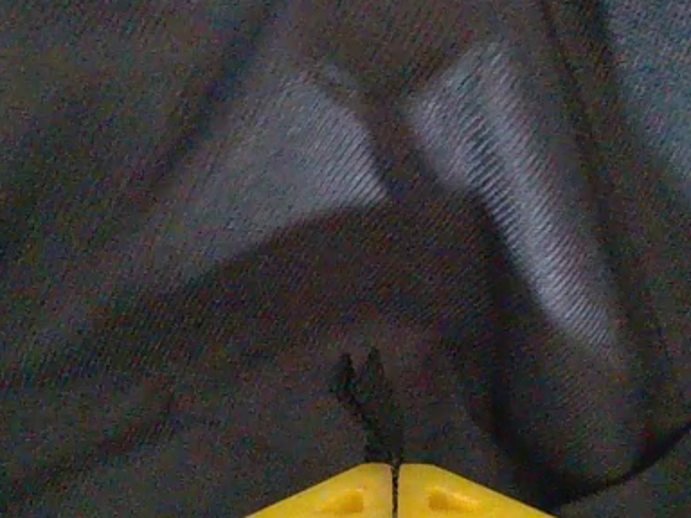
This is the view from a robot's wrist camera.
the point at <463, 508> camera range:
3.1 inches
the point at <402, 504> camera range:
3.1 inches
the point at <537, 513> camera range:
3.0 inches
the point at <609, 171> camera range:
4.9 inches
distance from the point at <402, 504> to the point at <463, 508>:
0.3 inches
